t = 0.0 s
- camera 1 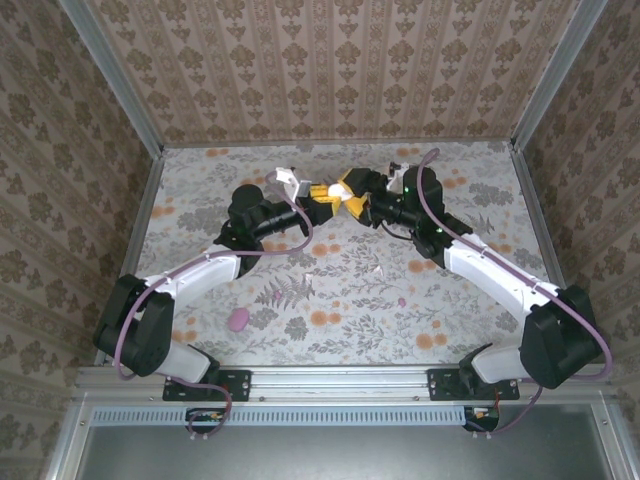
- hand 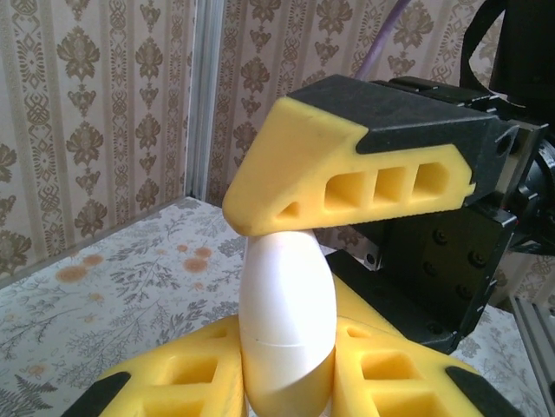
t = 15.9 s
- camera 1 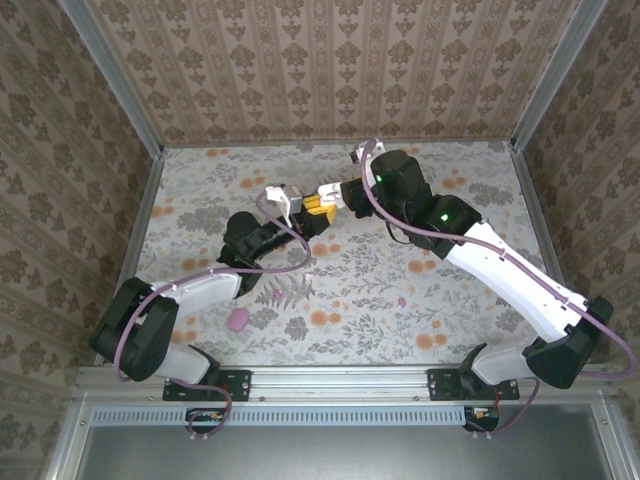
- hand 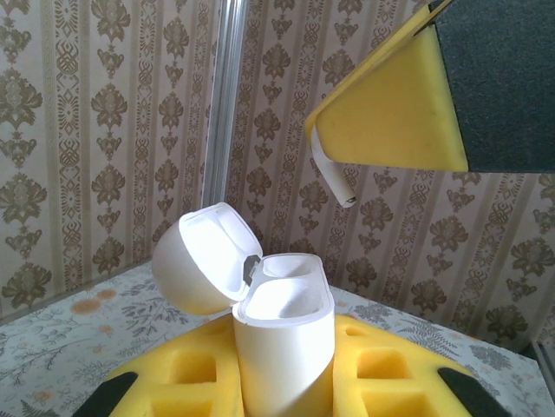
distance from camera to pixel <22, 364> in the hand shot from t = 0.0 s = 361 mm
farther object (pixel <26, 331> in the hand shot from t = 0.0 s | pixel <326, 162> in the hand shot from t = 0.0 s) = Pixel <26, 331> in the hand shot from t = 0.0 s
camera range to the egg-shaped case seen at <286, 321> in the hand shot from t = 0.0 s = 67 mm
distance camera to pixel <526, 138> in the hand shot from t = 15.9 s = 79 mm
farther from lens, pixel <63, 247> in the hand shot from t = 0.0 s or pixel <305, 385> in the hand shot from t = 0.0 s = Pixel <63, 247> in the hand shot from t = 0.0 s
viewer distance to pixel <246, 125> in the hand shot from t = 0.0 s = 759 mm
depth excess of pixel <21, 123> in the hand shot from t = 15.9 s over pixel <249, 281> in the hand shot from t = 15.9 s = 369 mm
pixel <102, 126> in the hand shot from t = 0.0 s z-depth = 565 mm
